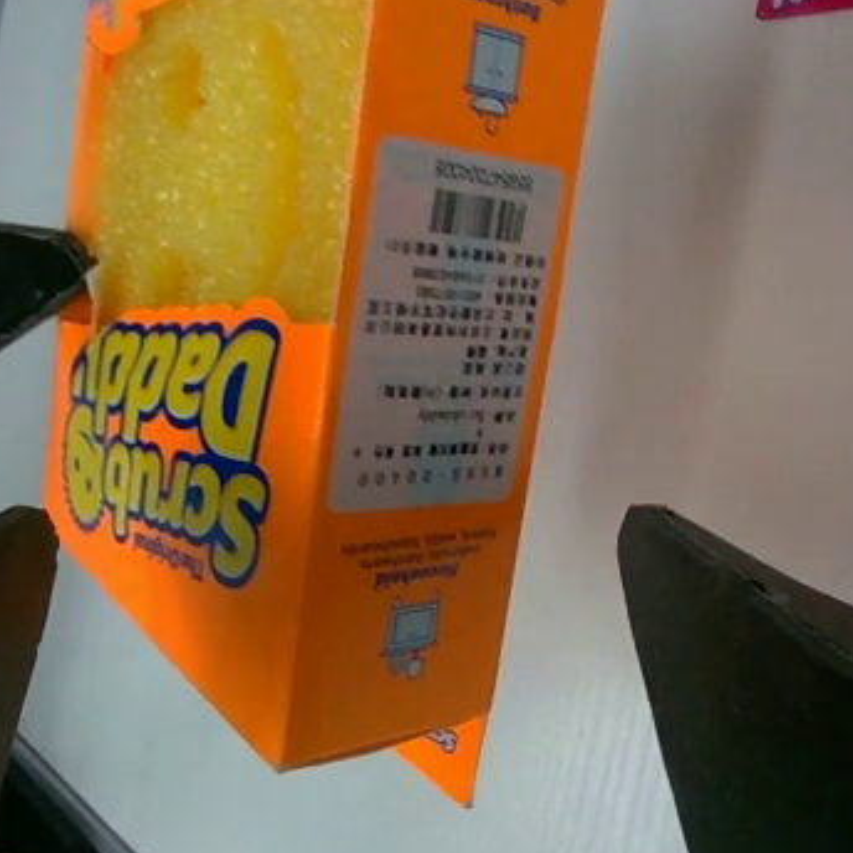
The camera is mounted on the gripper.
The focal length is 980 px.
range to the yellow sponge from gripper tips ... 55 millimeters
